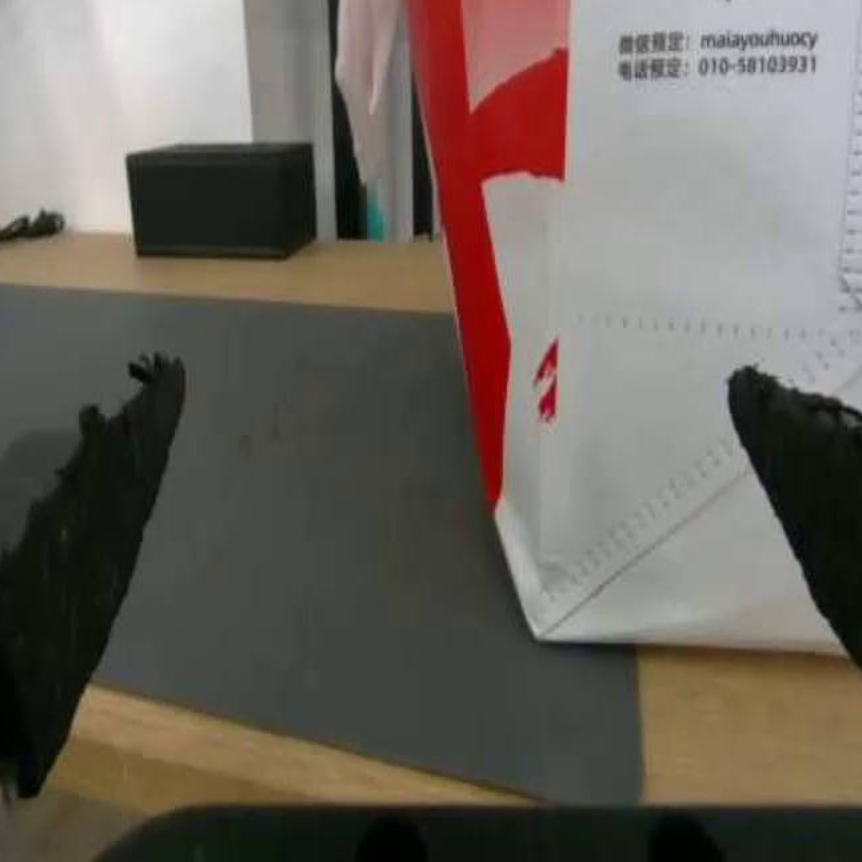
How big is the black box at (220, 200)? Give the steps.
True size: about 22.5 cm
Edge pixels: (131, 200), (314, 200)
Size in pixels = 314 - 131 = 183 px
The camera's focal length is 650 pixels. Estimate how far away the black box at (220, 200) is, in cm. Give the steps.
Depth = focal length * true size / size in pixels = 650 * 22.5 / 183 = 79.9 cm
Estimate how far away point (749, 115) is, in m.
0.208
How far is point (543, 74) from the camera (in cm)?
22.0
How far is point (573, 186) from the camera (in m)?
0.225
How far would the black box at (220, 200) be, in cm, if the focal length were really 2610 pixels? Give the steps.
Depth = focal length * true size / size in pixels = 2610 * 22.5 / 183 = 320.9 cm
